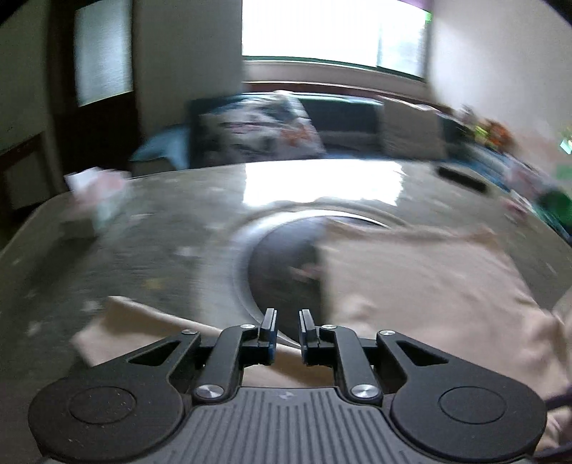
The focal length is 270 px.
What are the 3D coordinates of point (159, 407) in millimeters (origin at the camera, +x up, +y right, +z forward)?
(-37, -30, 50)

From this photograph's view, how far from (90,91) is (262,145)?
1768 millimetres

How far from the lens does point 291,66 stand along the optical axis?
6.767ft

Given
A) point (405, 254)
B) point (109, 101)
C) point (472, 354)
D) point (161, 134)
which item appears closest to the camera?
point (472, 354)

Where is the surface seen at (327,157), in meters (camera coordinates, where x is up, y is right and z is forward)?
(0.591, 0.249, 1.612)

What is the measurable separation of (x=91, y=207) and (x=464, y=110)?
281.3 cm

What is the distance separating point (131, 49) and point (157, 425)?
2.179 m

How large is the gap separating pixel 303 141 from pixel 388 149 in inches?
29.37

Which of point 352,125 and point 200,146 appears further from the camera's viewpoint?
point 352,125

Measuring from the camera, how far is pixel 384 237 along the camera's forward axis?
0.344 m

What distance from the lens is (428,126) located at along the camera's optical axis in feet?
5.763

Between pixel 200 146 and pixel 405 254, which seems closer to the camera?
pixel 405 254

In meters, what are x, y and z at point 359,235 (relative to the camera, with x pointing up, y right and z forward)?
(0.020, 0.094, 0.344)

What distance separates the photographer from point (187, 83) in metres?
1.513

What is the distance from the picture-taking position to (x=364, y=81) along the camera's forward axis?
2246 millimetres

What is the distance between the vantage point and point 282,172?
51.6cm

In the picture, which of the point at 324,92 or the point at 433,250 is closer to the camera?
the point at 433,250

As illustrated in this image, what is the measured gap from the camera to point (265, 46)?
200.6 cm

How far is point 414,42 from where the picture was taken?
2.095 meters

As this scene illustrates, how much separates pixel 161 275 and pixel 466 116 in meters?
2.769

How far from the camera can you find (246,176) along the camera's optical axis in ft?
1.627

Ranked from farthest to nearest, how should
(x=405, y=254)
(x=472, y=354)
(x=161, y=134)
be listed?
1. (x=161, y=134)
2. (x=405, y=254)
3. (x=472, y=354)

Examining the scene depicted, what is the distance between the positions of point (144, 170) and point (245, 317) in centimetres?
110.5
